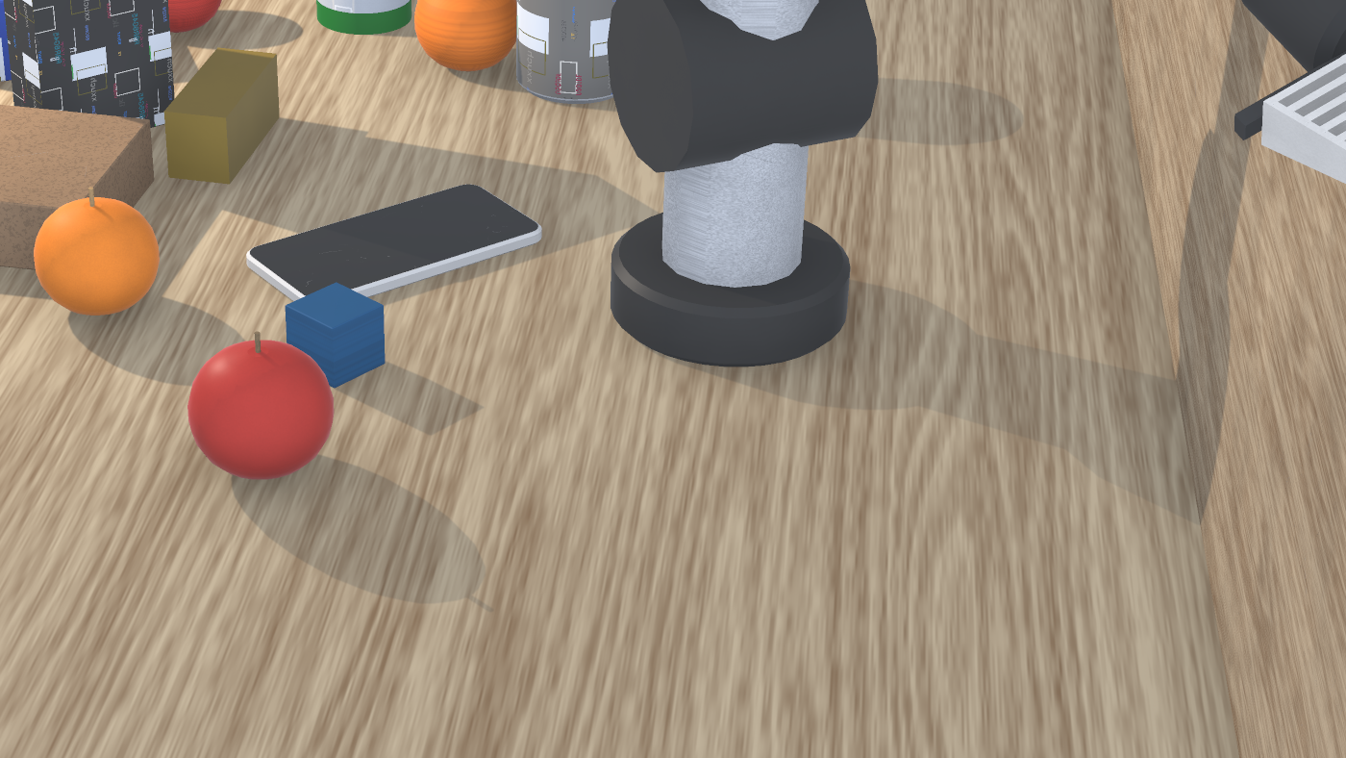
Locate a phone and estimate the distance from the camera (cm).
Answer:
(396, 243), 144.0 cm

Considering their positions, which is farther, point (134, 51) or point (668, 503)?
point (134, 51)

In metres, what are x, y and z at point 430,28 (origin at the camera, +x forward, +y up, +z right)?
(1.637, 0.221, -0.153)

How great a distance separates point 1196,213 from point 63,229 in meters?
0.582

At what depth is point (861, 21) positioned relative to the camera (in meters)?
1.305

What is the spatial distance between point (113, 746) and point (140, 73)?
0.603 metres

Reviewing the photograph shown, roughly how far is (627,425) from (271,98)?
407 millimetres

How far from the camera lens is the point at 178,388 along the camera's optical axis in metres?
1.313

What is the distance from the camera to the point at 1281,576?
101.8 cm

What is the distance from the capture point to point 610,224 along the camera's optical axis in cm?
148.7

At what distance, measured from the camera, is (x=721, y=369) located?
134.8 centimetres

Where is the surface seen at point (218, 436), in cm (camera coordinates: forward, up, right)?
(120.8, -2.7, -21.1)

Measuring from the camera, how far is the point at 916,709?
1.103 meters

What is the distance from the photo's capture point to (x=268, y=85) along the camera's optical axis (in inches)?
61.74

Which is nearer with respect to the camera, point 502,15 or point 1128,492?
point 1128,492

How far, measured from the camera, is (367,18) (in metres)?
1.709

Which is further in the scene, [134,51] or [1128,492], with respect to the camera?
[134,51]

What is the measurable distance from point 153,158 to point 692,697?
0.602m
